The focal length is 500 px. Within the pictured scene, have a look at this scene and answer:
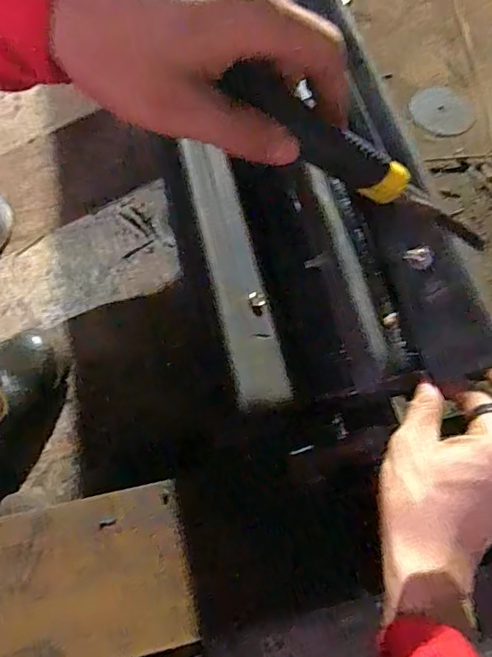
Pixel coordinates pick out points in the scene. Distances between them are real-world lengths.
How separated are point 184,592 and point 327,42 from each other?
13.26 inches

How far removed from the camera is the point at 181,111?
19.4 centimetres

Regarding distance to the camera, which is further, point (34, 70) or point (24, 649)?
point (24, 649)

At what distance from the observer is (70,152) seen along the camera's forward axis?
741 millimetres

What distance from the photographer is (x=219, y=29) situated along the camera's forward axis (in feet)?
0.591

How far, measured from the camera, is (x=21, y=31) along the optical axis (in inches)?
7.37

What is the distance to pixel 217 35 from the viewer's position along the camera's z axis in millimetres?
181

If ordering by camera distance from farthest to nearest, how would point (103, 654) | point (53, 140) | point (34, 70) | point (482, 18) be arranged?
point (482, 18), point (53, 140), point (103, 654), point (34, 70)

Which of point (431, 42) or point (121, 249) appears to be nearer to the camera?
point (121, 249)

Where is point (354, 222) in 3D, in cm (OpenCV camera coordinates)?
(7.6, -7.4, 34.1)

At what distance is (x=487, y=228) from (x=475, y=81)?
0.301 metres

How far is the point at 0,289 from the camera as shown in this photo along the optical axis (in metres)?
0.653

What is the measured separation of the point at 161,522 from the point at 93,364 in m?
0.302

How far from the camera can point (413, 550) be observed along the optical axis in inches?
10.03

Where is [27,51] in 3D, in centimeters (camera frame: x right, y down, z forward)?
(-8.6, -11.0, 19.4)

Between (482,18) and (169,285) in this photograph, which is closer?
(169,285)

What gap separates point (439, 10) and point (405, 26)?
0.078 m

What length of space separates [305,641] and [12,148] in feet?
2.428

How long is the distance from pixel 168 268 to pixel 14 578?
0.398 meters

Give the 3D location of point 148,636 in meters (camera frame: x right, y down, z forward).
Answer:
(-0.062, 0.195, 0.337)

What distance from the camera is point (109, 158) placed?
2.406 ft

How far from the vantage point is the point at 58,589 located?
349mm

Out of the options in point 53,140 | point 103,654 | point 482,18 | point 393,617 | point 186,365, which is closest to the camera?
point 393,617
